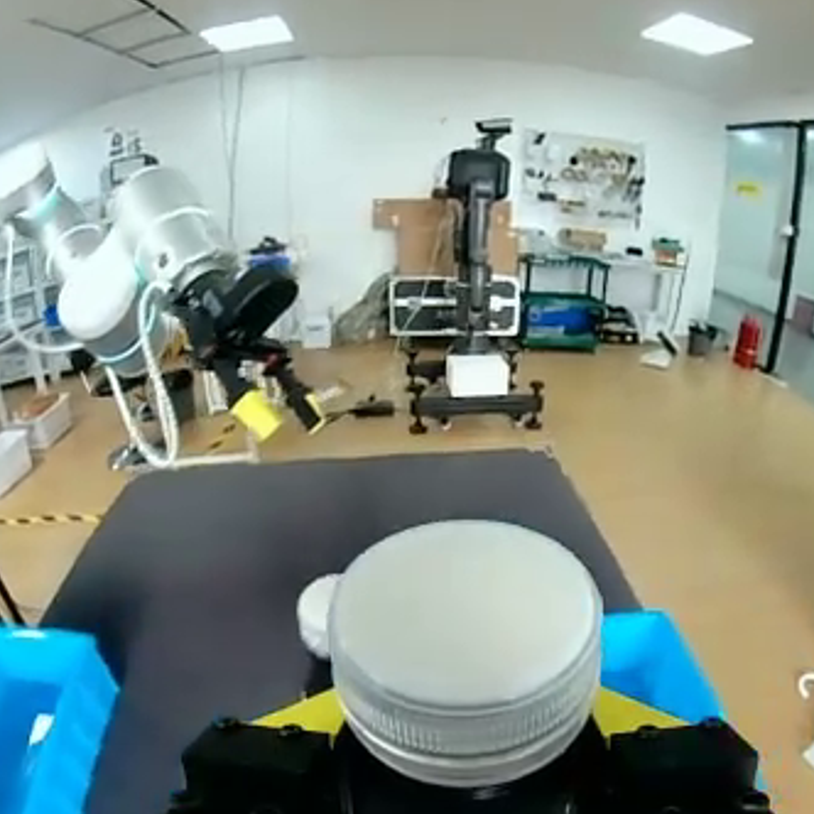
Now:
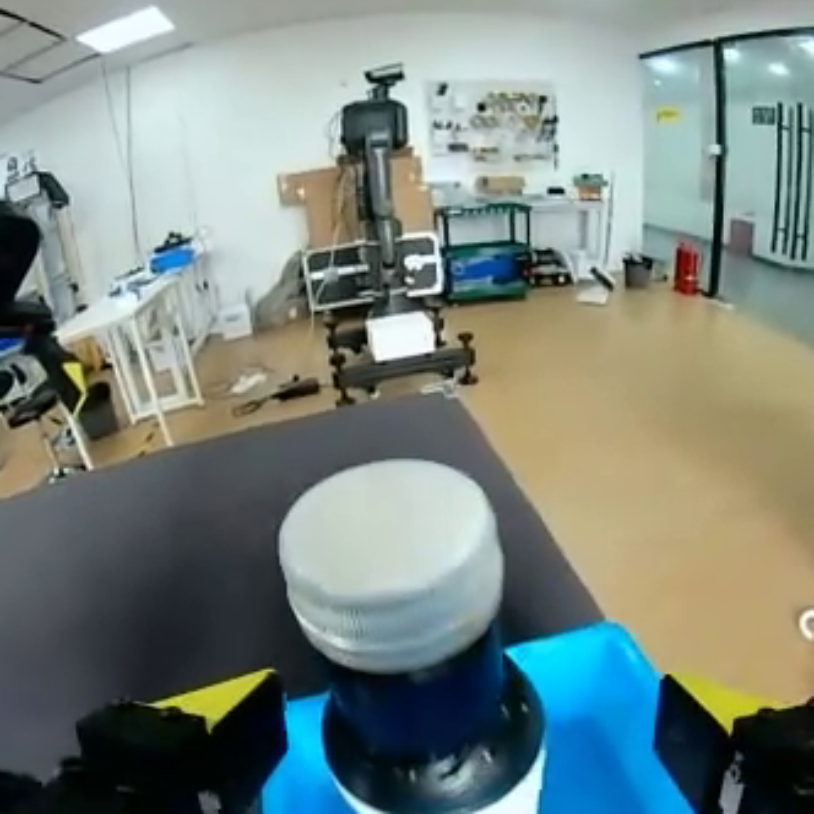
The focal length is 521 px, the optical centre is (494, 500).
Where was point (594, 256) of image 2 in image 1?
[662, 319]
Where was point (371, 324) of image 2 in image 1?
[451, 360]
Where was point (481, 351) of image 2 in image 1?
[548, 399]
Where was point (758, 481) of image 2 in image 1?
[783, 554]
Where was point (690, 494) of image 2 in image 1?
[720, 557]
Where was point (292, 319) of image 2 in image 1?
[371, 340]
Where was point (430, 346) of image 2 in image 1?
[503, 389]
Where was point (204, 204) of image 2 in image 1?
[300, 214]
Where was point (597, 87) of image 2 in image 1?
[683, 153]
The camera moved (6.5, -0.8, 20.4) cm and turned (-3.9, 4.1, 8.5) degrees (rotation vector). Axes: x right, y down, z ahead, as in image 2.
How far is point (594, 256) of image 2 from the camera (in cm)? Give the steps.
Same point in image 1: (662, 319)
Lens distortion: too large to triangulate
Estimated depth ≈ 427.3 cm
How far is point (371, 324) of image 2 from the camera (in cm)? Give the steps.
Same point in image 1: (451, 360)
Lens distortion: too large to triangulate
Estimated depth ≈ 227.1 cm
